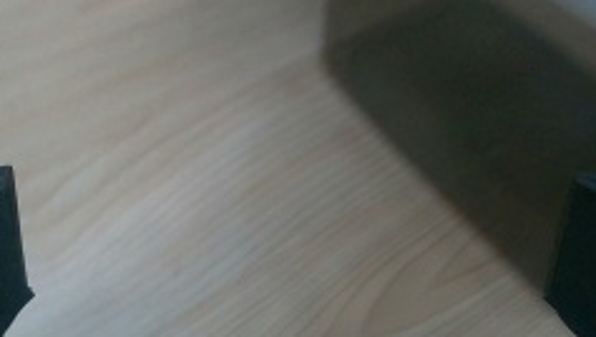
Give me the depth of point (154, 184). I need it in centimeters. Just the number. 24.2
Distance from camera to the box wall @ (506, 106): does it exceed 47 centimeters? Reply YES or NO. NO
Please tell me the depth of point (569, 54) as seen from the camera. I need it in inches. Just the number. 12.7
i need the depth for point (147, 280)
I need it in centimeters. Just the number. 21.6
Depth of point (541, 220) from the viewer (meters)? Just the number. 0.256
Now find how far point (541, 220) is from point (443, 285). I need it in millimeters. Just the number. 60
